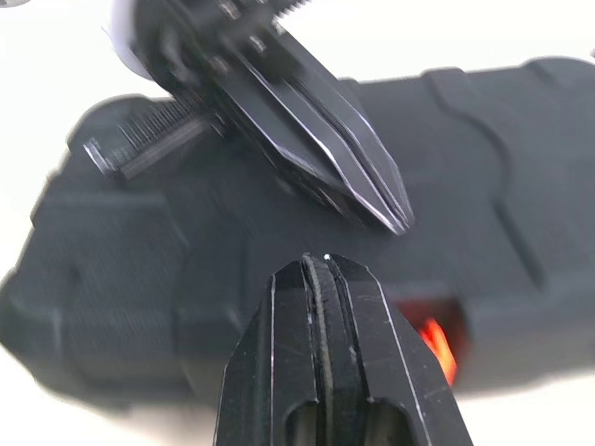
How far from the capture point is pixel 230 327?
0.105 meters

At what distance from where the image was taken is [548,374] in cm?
12.7

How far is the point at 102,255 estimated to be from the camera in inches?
4.80

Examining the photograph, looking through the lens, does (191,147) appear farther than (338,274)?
Yes

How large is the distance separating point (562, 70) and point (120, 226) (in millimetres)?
192

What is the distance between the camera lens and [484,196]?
0.125 meters

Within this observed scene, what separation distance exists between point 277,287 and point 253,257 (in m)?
0.043

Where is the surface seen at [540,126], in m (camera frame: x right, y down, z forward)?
(0.092, -0.037, 0.149)

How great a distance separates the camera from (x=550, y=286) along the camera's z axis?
10.6 cm

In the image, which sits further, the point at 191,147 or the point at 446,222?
the point at 191,147

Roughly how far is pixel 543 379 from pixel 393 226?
0.075 m

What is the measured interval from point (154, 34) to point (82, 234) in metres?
0.068

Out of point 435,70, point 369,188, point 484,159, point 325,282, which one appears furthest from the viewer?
point 435,70

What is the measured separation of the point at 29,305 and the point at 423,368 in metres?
0.111

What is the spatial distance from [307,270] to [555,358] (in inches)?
3.56

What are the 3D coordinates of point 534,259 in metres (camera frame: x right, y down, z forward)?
(0.067, 0.010, 0.111)

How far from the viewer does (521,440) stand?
122 mm

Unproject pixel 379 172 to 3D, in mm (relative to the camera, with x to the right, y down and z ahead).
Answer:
(23, -15, 113)

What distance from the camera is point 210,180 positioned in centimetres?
13.9

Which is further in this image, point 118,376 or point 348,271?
point 118,376

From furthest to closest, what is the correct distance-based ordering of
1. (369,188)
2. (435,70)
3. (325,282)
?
1. (435,70)
2. (369,188)
3. (325,282)

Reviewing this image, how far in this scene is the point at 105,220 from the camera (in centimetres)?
13.1

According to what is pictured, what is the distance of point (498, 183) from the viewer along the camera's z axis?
0.423 ft
